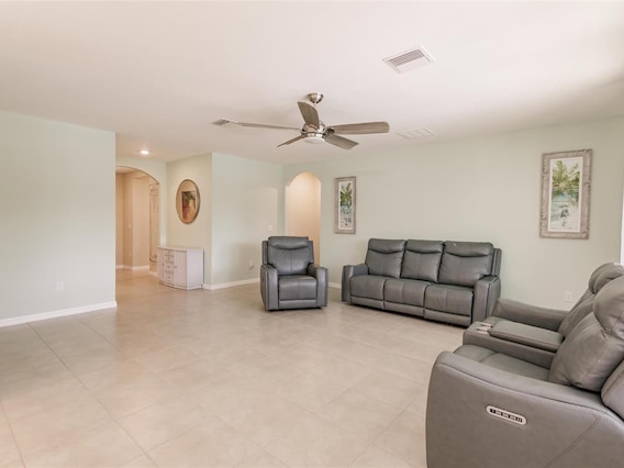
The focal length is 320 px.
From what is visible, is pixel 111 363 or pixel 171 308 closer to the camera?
pixel 111 363

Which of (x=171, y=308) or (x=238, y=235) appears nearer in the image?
(x=171, y=308)

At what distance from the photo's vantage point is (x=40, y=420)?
2.07 m

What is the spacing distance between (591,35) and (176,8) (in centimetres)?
271

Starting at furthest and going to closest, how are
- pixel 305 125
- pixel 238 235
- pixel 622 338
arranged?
pixel 238 235
pixel 305 125
pixel 622 338

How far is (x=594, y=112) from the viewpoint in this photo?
143 inches

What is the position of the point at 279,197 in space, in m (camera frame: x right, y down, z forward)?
(-0.74, -0.84, 7.36)

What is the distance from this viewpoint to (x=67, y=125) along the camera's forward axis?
4.34 meters

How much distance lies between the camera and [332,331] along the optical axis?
12.5 feet

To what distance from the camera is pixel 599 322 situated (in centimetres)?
140

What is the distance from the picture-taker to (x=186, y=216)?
6778 millimetres

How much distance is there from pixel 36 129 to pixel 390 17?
14.7 ft

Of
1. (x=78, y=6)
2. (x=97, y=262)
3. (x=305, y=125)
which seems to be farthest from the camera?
(x=97, y=262)

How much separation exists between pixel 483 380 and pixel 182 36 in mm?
2707

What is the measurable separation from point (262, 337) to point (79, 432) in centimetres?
184

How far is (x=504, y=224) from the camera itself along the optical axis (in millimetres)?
4522

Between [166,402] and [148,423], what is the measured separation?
23 cm

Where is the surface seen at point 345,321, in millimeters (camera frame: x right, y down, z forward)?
(439, 1139, 4207)

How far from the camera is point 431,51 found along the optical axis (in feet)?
7.76

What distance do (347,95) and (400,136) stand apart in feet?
6.04

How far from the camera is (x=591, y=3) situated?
186cm

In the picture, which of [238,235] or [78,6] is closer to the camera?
[78,6]

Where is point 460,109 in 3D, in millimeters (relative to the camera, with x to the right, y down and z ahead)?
(1650, -1382, 3559)
